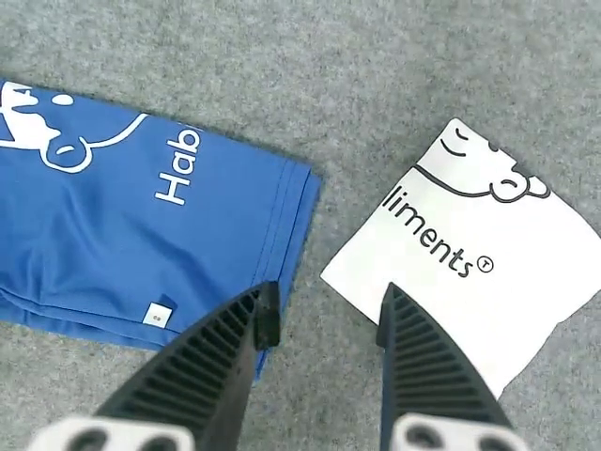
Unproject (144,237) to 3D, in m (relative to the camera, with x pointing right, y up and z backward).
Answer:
(-0.108, -0.007, -0.277)

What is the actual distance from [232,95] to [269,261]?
11.8 cm

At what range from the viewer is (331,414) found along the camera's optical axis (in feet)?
0.98

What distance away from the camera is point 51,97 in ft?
0.87

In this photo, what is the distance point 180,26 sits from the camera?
11.38 inches

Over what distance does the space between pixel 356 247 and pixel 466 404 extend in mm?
209

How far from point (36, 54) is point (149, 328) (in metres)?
0.19

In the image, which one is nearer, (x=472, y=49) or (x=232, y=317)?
(x=232, y=317)

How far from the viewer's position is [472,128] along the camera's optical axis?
31.5 centimetres

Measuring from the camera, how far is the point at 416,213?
0.956ft

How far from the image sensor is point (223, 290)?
28.9 cm

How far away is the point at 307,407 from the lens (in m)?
0.30

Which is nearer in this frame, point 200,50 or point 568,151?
point 200,50

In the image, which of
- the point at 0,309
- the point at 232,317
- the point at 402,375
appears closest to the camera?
the point at 402,375

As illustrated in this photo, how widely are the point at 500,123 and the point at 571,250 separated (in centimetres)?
10.5

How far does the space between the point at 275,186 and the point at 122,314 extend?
12.9 centimetres

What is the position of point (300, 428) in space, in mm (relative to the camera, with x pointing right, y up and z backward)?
(-7, -142, -297)

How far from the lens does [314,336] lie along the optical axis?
29.9 cm

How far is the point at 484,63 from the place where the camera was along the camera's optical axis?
31.8 centimetres

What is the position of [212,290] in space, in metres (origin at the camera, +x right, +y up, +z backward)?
(-0.066, -0.044, -0.285)

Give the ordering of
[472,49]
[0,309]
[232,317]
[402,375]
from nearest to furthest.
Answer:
[402,375], [232,317], [0,309], [472,49]

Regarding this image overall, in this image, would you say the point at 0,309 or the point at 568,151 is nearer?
the point at 0,309

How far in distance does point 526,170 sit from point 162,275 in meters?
0.27
